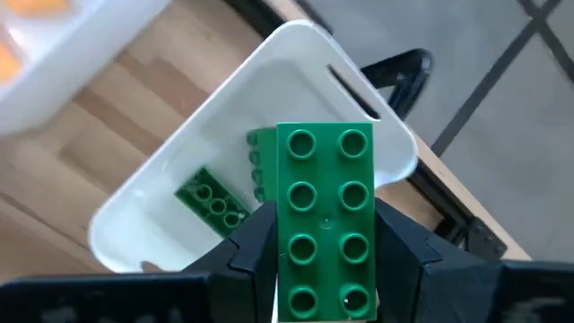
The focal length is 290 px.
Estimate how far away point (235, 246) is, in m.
0.070
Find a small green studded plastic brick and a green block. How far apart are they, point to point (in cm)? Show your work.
Small green studded plastic brick: pixel (326, 185), depth ≈ 8.9 cm
Green block: pixel (202, 193), depth ≈ 24.0 cm
Offset in the image plane ≈ 8.7 cm
Depth offset = 24.0 − 8.9 = 15.1 cm
Distance = √(offset in the image plane² + depth offset²) = √(8.7² + 15.1²) = 17.4 cm
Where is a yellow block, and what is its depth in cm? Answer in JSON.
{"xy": [11, 65], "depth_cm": 21.2}
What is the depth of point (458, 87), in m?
1.279
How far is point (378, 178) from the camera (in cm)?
24.3
